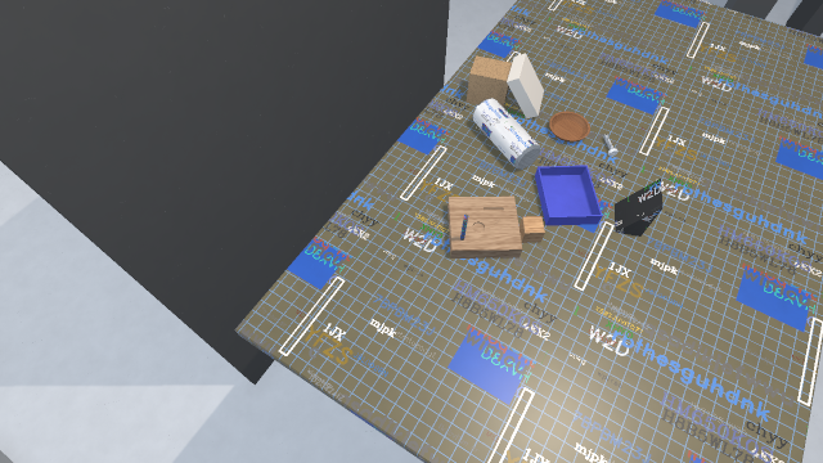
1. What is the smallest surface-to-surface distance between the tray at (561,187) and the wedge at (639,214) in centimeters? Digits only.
2.7
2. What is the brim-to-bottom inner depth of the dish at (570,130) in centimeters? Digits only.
1.1
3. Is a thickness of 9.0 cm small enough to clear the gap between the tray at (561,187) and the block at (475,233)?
No
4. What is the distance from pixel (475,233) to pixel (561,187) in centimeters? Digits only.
18.8
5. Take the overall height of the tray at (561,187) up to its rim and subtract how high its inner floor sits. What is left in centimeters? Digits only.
2.2
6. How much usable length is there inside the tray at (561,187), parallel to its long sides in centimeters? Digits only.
9.7
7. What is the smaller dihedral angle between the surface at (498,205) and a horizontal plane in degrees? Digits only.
2
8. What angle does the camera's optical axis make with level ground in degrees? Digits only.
58
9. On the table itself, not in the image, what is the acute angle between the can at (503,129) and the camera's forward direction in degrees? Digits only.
30
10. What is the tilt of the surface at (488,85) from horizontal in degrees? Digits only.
90
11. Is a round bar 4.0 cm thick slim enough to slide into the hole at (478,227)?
No
